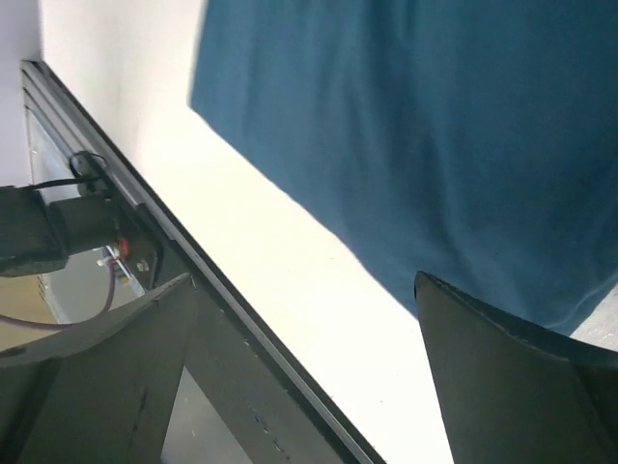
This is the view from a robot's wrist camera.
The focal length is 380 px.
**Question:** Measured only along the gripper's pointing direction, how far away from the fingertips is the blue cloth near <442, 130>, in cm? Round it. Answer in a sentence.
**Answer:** Measured along the approach axis, the fingertips are short of the blue cloth near <442, 130> by 5 cm.

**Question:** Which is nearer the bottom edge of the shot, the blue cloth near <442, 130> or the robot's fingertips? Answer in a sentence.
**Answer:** The robot's fingertips are nearer the bottom of the shot than the blue cloth near <442, 130>.

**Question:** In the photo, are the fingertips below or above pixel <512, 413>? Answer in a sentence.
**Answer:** In the photo, the fingertips are above pixel <512, 413>.

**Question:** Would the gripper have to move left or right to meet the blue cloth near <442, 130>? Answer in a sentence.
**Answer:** To reach the blue cloth near <442, 130>, the hand has to go right.

